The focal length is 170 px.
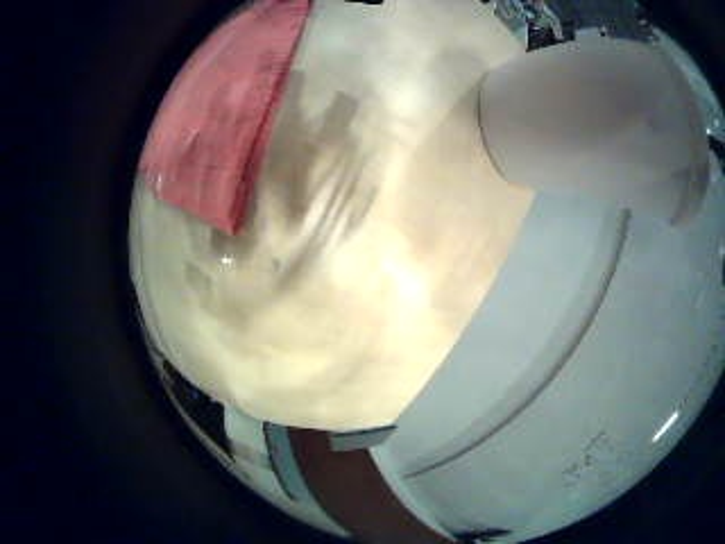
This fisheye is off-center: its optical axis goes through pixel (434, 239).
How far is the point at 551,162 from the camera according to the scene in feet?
0.398

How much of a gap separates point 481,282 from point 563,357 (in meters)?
0.526

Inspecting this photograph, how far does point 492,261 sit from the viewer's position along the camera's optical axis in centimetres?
23.7

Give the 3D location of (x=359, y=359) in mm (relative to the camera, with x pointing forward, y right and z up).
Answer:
(166, -91, -144)

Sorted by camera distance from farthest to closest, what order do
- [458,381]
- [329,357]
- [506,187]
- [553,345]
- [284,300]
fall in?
[458,381], [553,345], [506,187], [329,357], [284,300]

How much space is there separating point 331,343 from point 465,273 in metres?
0.176

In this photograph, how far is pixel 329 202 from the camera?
11.3 centimetres

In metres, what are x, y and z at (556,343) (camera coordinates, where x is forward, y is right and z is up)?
(0.447, 0.417, -0.358)

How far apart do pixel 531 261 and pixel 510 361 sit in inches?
15.71

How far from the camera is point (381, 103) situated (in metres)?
0.108

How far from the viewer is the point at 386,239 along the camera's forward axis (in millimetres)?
145

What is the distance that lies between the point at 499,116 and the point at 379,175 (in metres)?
0.122

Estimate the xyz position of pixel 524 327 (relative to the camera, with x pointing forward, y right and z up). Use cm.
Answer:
(54.7, 33.4, -33.0)

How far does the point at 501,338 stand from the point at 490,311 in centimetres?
12.2

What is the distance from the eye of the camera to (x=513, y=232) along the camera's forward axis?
0.802ft

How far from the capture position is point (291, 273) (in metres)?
0.109

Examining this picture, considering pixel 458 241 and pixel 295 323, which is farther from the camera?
pixel 458 241

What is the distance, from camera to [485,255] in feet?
0.736

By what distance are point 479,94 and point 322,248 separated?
0.216 m

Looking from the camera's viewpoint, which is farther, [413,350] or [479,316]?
[479,316]

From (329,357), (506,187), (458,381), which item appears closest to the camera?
(329,357)

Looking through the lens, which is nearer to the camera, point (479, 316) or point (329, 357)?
point (329, 357)

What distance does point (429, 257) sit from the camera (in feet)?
0.576
